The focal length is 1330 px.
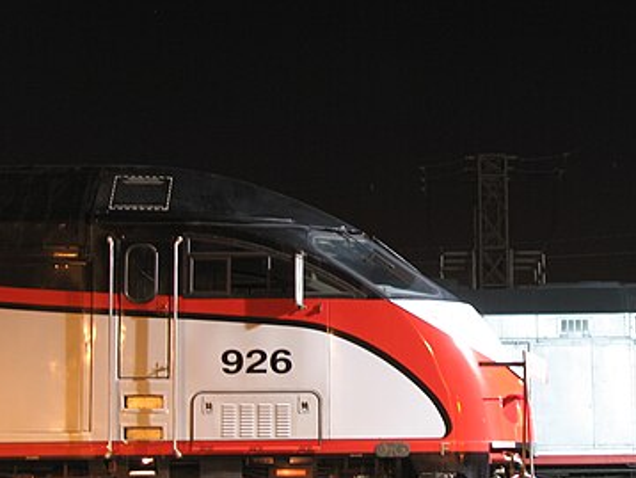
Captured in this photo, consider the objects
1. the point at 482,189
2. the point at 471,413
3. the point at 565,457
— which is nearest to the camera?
the point at 471,413

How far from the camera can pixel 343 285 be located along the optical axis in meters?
11.5

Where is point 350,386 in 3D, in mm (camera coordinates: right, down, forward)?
(282, 1259, 11406)

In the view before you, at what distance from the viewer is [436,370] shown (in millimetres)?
11282

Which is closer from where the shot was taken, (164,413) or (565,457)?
(164,413)

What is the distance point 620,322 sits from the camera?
19.0 meters

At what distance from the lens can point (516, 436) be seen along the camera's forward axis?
11.8 meters

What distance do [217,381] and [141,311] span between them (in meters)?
0.89

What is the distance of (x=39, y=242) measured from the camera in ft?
38.7

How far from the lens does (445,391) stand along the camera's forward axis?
1127 centimetres

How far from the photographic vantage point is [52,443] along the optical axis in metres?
11.5

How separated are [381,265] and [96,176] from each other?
270 centimetres

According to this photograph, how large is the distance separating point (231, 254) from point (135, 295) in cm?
89

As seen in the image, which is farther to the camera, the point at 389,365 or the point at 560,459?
the point at 560,459

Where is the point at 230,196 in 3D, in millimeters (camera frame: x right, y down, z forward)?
(-782, -381, 11960)

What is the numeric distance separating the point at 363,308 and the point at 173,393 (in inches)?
70.0

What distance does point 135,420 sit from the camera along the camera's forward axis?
11.5 meters

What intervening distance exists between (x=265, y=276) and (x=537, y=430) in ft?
26.9

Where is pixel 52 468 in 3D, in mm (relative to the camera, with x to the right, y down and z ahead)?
(-2282, 1974, 11709)

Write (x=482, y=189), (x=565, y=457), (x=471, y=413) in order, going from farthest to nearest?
1. (x=482, y=189)
2. (x=565, y=457)
3. (x=471, y=413)

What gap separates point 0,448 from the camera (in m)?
11.6

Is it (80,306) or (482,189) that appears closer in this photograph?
(80,306)

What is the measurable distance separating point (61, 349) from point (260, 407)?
5.82 feet
